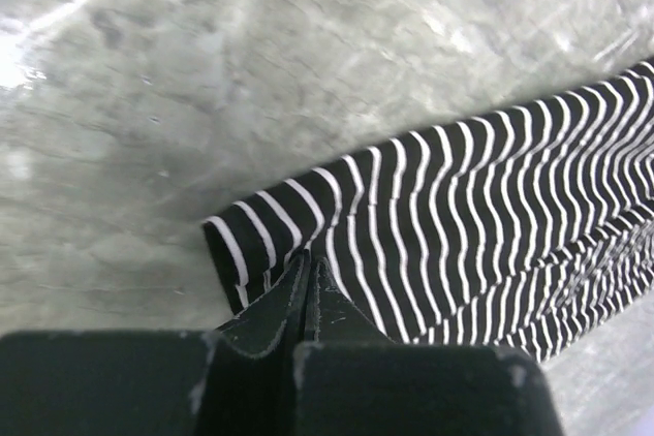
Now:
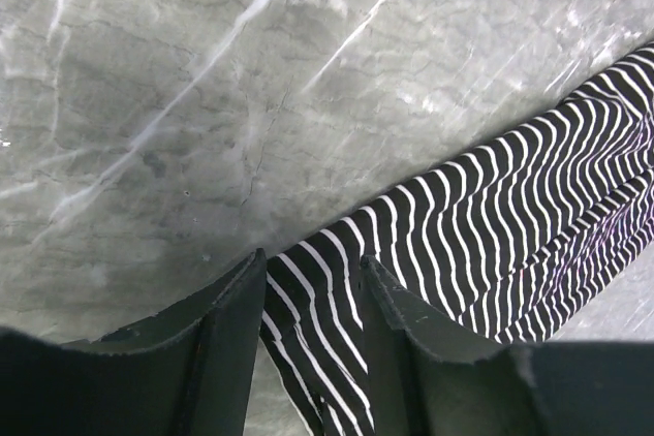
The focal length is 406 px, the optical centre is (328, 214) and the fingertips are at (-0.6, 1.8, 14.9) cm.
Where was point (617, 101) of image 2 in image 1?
out of view
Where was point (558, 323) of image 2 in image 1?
[566, 341]
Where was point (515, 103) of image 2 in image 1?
[557, 67]
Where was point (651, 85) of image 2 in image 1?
out of view
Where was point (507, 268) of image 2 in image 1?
[523, 262]
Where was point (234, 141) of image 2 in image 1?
[214, 24]
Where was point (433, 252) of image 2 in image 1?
[441, 224]
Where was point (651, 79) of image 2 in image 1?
out of view
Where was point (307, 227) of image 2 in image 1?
[295, 162]
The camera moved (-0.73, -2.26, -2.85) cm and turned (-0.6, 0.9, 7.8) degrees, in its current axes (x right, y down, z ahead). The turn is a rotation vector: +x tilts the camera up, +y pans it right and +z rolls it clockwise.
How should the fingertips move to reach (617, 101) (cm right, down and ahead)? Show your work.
In image 1: out of view, so can't triangulate
Depth by eye ≈ 22.2 cm
Right of the camera ≈ 16.1 cm
Down from the camera ≈ -6.3 cm
Offset = (right, down, depth) − fingertips = (16.1, -6.3, 22.2) − (-0.6, 1.8, 14.9) = (16.7, -8.1, 7.3) cm
If I closed now, would that point be between the fingertips? no
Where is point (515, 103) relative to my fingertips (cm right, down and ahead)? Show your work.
In image 1: (557, 67)
Lens distortion: small
Without the rotation = (557, 67) rotated by (0.6, -0.9, -7.8) degrees = (527, 34)
Shift in y = 34 − 103 = -69 px
Pixels from centre = 34 − 214 = -180 px
Depth = (focal length × move down − pixels from centre × move ahead) ÷ shift = (406 × (-2.26) − (-180) × (-2.85)) ÷ (-69) = (-917.56 − 513) ÷ (-69) = -1430.56 ÷ (-69) = 20.7 cm
Right of the camera = (x − centre x) × depth ÷ focal length = (515 − 328) × 20.7 ÷ 406 = 9.5 cm
Down from the camera = (y − centre y) × depth ÷ focal length = (103 − 214) × 20.7 ÷ 406 = -5.7 cm
Offset = (right, down, depth) − fingertips = (9.5, -5.7, 20.7) − (-0.6, 1.8, 14.9) = (10.1, -7.5, 5.8) cm
If I closed now, would that point be between the fingertips? no
